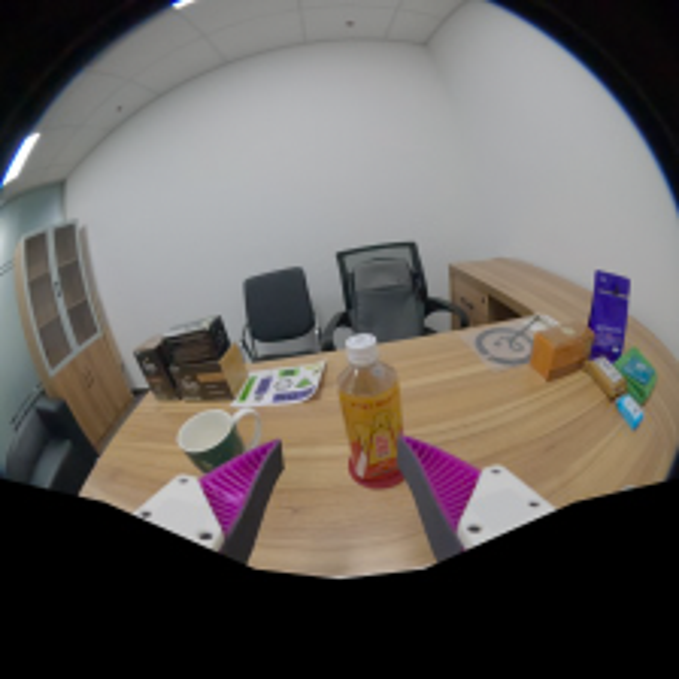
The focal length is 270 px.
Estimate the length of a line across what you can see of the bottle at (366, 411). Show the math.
True size ≈ 5.3 cm
Opposite edges: (345, 414), (399, 407)
Size in the image = √((399 - 345)² + (414 - 407)²) = 54 px
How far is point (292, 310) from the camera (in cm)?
138.8
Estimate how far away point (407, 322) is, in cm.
115.9
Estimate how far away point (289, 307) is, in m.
1.387
